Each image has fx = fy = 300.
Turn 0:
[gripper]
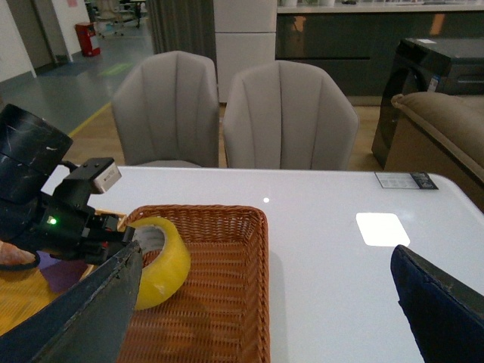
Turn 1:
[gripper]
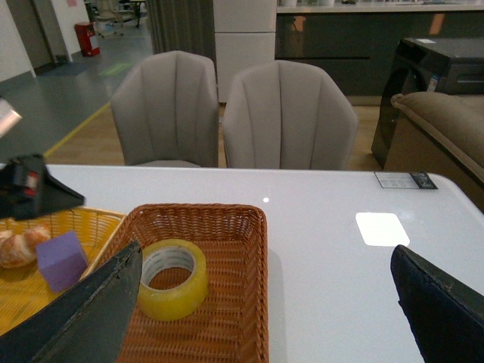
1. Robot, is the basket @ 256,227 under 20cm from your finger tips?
no
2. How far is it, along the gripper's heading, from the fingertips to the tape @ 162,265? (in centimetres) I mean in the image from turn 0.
The approach depth from the fingertips to the tape @ 162,265 is about 19.3cm.
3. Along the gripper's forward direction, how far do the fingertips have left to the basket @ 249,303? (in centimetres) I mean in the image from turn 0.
Along the tool axis, the basket @ 249,303 sits beyond the tool tip by 20.8cm.
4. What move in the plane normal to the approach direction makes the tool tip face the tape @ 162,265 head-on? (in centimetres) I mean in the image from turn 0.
You point straight at the tape @ 162,265 after moving 10.5cm to the left and 19.9cm down.
